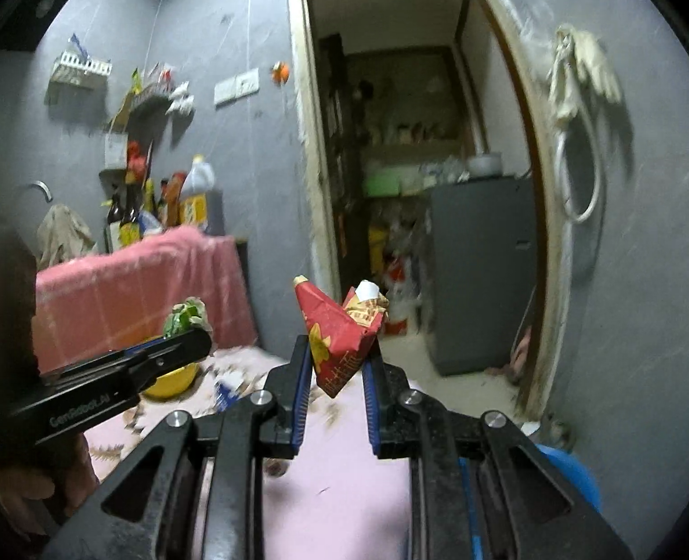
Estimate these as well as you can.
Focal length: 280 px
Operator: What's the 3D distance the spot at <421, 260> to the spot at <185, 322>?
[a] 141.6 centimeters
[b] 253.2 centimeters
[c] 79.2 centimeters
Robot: a
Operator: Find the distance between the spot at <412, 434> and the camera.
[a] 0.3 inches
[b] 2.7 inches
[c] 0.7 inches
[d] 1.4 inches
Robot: b
